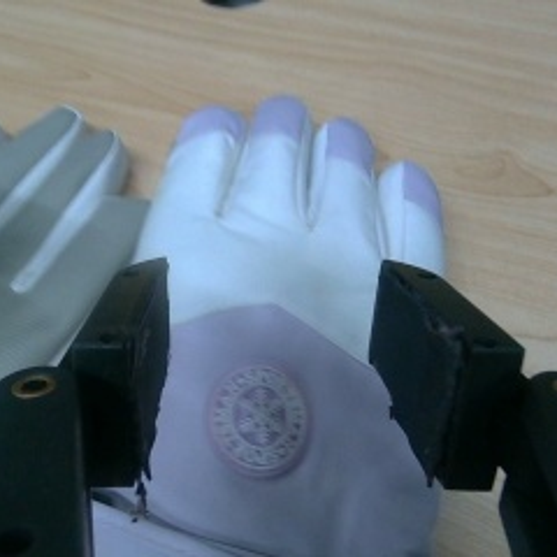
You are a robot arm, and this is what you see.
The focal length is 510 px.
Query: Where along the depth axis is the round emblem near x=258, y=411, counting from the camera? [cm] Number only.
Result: 14
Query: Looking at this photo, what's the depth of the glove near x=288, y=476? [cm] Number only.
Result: 13
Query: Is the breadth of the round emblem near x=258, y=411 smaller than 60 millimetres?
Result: Yep.
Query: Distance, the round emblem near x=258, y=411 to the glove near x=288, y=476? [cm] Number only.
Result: 2
